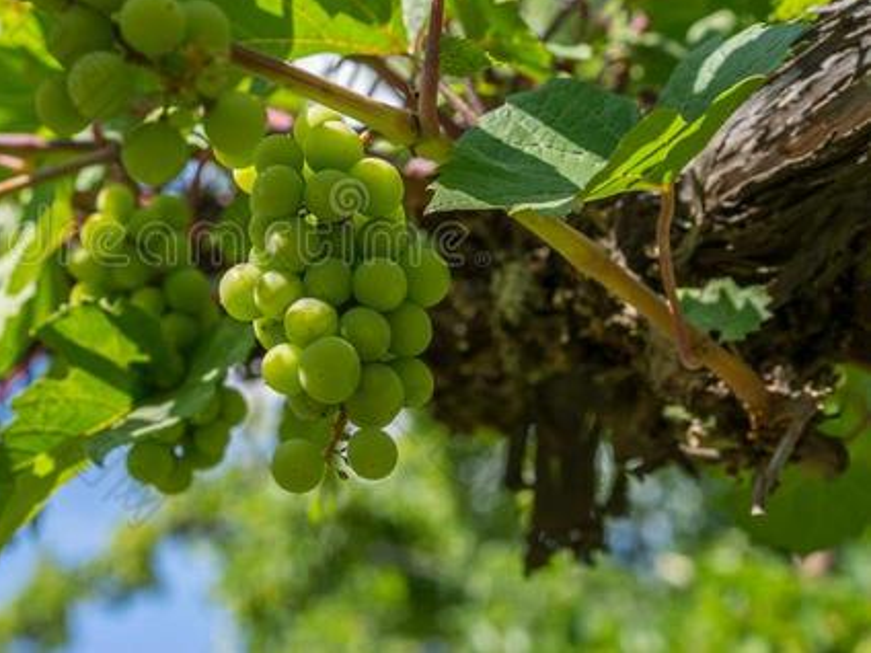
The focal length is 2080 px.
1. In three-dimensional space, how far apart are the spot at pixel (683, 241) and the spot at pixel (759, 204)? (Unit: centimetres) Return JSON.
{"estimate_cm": 3.6}
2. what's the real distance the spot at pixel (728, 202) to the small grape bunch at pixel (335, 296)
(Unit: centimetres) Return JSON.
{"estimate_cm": 20.2}
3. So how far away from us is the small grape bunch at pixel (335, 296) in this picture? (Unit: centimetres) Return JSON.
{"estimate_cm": 53.9}
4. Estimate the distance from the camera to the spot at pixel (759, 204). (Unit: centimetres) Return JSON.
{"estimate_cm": 67.8}
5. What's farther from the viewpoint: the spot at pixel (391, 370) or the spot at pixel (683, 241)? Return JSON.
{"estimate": "spot at pixel (683, 241)"}
